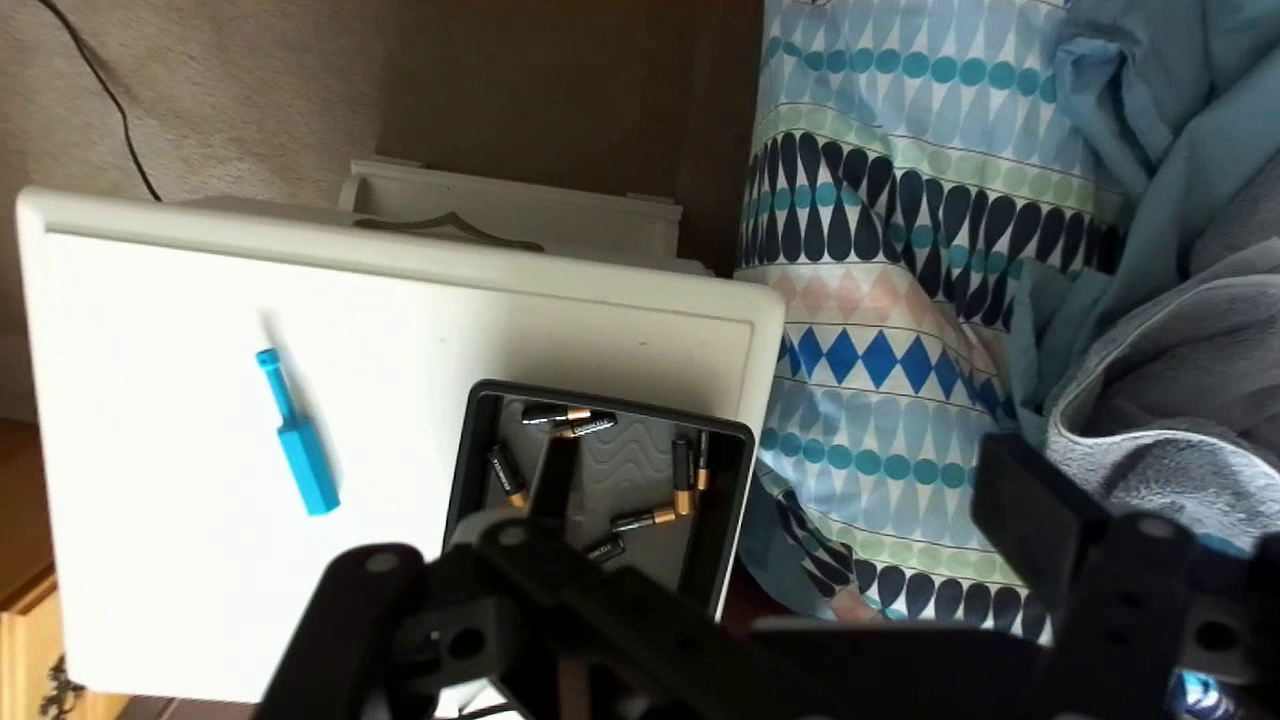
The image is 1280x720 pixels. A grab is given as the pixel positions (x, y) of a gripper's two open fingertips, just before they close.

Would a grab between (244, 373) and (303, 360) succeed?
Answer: No

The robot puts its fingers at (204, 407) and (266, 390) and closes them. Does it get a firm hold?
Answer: No

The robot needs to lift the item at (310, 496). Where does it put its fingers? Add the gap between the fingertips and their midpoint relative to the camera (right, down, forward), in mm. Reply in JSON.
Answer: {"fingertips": [[269, 437], [326, 424]], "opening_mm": 38, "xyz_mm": [-223, 42, 471]}

